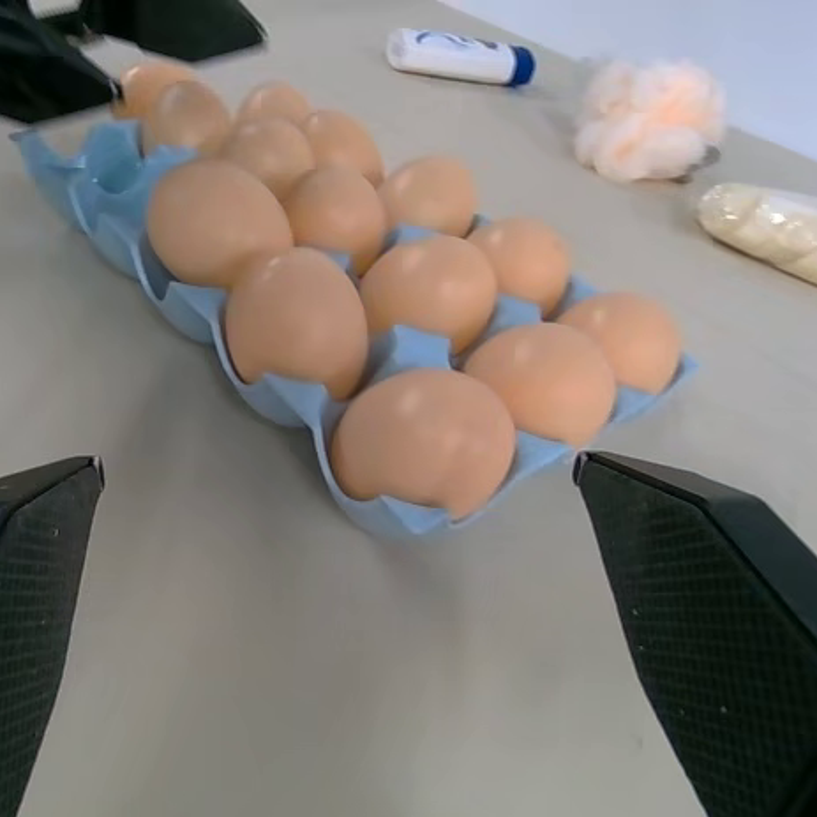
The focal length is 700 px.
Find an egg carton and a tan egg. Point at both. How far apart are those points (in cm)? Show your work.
Egg carton: at (99, 189), depth ≈ 26.6 cm
Tan egg: at (426, 440), depth ≈ 17.3 cm
Offset across the image ≈ 14.4 cm
Depth offset = 26.6 - 17.3 = 9.3 cm
Total distance = sqrt(offset across the image^2 + depth offset^2) = sqrt(14.4^2 + 9.3^2) = 17.1 cm
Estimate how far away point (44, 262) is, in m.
0.27
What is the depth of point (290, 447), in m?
0.21
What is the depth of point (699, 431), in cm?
25.8
